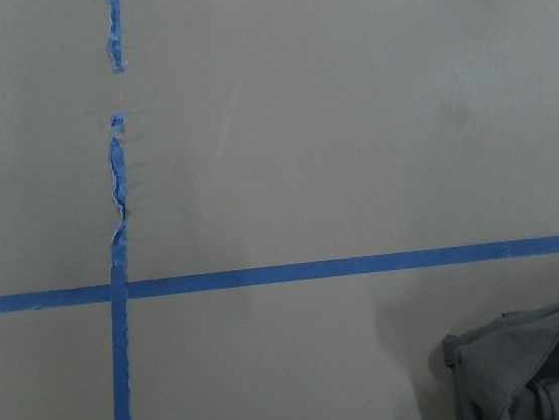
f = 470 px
Is the point at (x=558, y=221) at less than 10 centimeters from the camera? Write 1 for yes and 0 for no. 0
What's the z-distance of the point at (x=333, y=236) from the camera, in centimetres? Reply in plain English. Roughly 29.0 centimeters.
Estimate the camera's range to the point at (x=308, y=303). I need it in centimetres. Reply in plain English. Close to 28.2 centimeters.
What's the depth to the point at (x=495, y=242), in centimetres? Reply in plain English. 28.8 centimeters, roughly.
Is the point at (x=177, y=229) at less than 17 centimeters from the camera? Write 1 for yes and 0 for no. 0
Is it more than 50 centimeters from the camera to the point at (x=146, y=311)? Write 1 for yes and 0 for no. 0
Please report the distance between the lens and the point at (x=395, y=94). I need it in centimetres. Reply in plain English. 30.9 centimeters or so.
